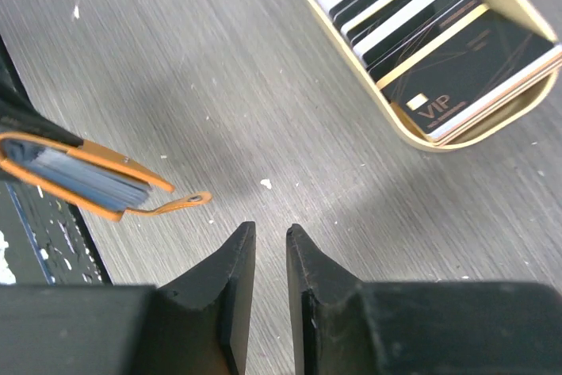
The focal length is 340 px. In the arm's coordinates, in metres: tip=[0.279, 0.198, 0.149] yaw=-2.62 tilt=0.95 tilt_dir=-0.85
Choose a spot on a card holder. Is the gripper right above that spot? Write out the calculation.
Card holder: at (537, 93)
Going straight down, the gripper lands at: (315, 218)
Offset right in the picture ≈ 0.142 m
Offset up in the picture ≈ 0.077 m
Picture right, in the arm's axes = (cos(yaw), sin(yaw)) = (cos(-2.62), sin(-2.62)) = (-0.867, -0.498)
Picture up, in the arm's axes = (-sin(yaw), cos(yaw)) = (0.498, -0.867)
Move = offset right · picture right + offset up · picture up = 0.142 · (-0.867, -0.498) + 0.077 · (0.498, -0.867) = (-0.085, -0.137) m
Target = tip + move = (0.279, 0.198) + (-0.085, -0.137) = (0.194, 0.061) m
Length of the move = √((-0.085)² + (-0.137)²) = 0.161 m
Lined up (within 0.02 m)? 0.161 ≥ 0.02, so no
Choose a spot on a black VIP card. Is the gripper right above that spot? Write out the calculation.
Black VIP card: at (451, 74)
Going straight down, the gripper lands at: (315, 218)
Offset right in the picture ≈ 0.096 m
Offset up in the picture ≈ 0.096 m
Picture right, in the arm's axes = (cos(yaw), sin(yaw)) = (cos(-2.62), sin(-2.62)) = (-0.867, -0.498)
Picture up, in the arm's axes = (-sin(yaw), cos(yaw)) = (0.498, -0.867)
Move = offset right · picture right + offset up · picture up = 0.096 · (-0.867, -0.498) + 0.096 · (0.498, -0.867) = (-0.035, -0.131) m
Target = tip + move = (0.279, 0.198) + (-0.035, -0.131) = (0.244, 0.067) m
Length of the move = √((-0.035)² + (-0.131)²) = 0.136 m
Lined up (within 0.02 m)? 0.136 ≥ 0.02, so no
